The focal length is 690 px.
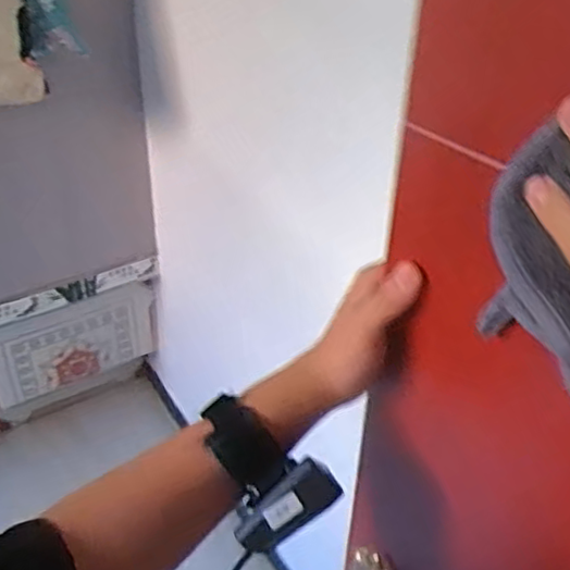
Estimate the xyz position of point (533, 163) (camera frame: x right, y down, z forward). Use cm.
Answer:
(11.2, -5.5, 30.6)

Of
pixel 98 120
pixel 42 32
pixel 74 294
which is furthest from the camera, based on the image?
pixel 74 294

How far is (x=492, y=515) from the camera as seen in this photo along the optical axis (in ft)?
2.070

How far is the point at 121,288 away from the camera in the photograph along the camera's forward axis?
1685 mm

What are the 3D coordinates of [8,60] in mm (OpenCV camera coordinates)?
(-420, -342, 1039)

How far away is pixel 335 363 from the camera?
0.456 metres

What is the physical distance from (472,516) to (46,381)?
131.3cm

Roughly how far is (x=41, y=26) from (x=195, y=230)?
71.3cm

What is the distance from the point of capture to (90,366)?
69.31 inches

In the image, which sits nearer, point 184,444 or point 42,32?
point 184,444

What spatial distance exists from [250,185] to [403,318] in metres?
1.352

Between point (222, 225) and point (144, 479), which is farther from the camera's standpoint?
point (222, 225)

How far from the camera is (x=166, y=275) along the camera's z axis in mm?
1788

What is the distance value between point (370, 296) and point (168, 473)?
6.83 inches

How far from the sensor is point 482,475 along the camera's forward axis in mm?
633

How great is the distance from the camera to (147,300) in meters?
1.773

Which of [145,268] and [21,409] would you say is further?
[21,409]

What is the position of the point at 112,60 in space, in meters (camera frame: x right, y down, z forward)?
(-0.311, -0.406, 1.230)

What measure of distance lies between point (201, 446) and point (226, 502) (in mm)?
40

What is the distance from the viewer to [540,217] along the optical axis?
30.2 cm

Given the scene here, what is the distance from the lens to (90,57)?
1.215 metres

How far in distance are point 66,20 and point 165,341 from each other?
926 mm

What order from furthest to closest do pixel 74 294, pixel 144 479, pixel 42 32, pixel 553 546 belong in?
1. pixel 74 294
2. pixel 42 32
3. pixel 553 546
4. pixel 144 479
